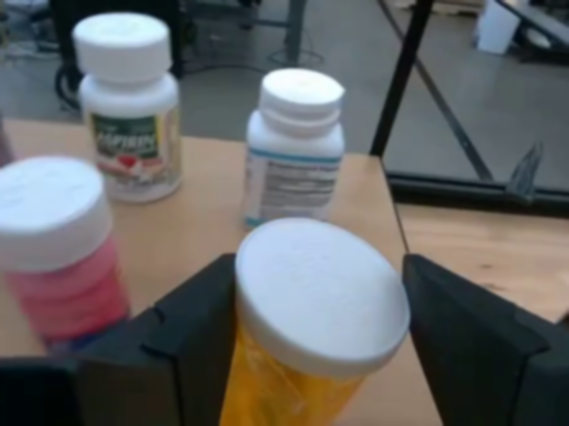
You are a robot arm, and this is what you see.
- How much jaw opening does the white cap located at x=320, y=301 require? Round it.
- 4 centimetres
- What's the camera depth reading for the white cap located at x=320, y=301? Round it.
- 9 centimetres
